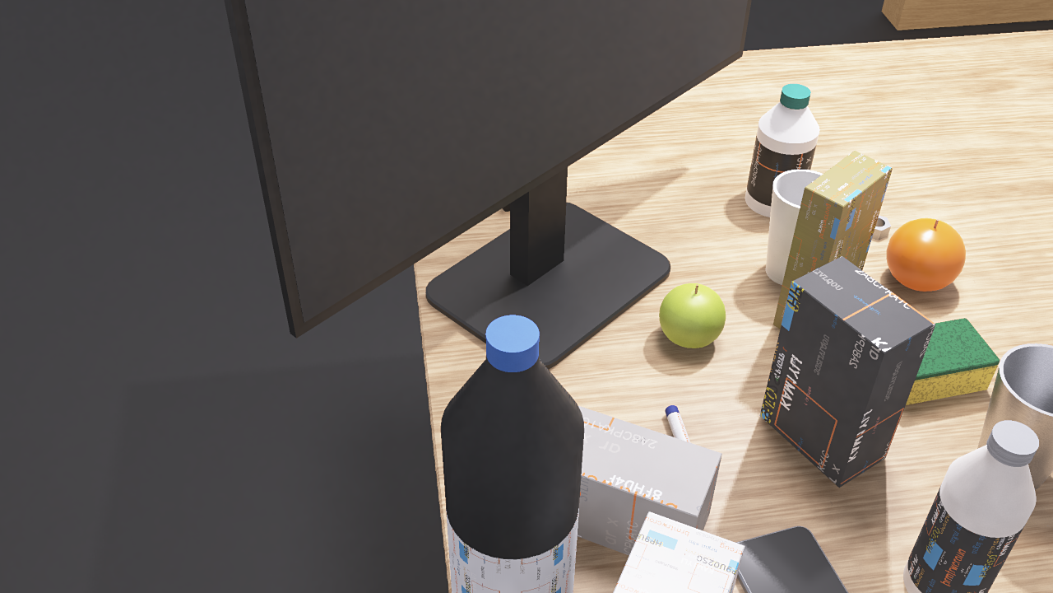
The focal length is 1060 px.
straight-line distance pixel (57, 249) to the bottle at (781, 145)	169 cm
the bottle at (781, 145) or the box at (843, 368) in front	the box
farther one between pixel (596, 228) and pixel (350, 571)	pixel (350, 571)
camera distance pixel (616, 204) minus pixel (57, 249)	-105 cm
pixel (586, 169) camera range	124 cm
